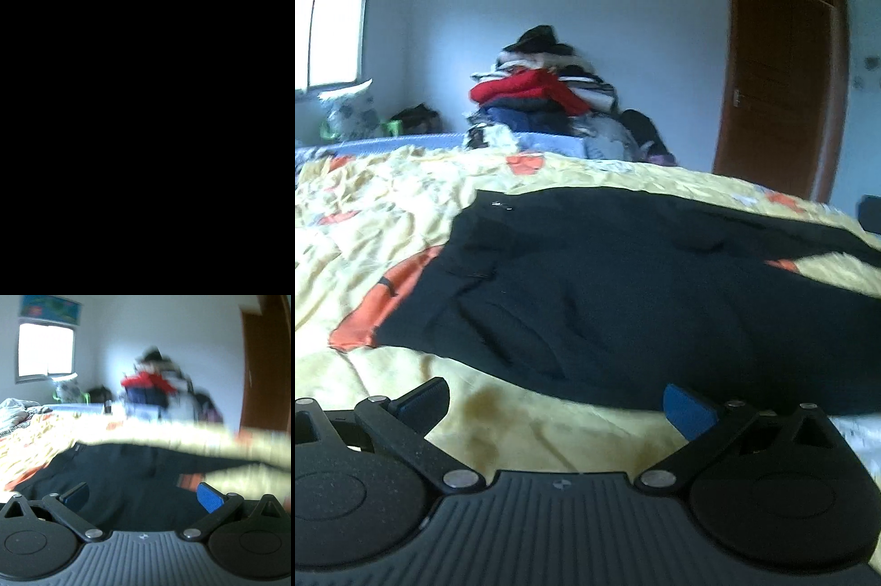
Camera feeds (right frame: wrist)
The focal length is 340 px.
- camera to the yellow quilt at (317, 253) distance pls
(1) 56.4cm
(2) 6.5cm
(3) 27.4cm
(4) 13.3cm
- 3
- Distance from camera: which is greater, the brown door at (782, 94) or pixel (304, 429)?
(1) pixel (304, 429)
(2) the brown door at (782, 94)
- 2
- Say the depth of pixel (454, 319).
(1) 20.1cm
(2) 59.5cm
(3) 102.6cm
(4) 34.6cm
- 1
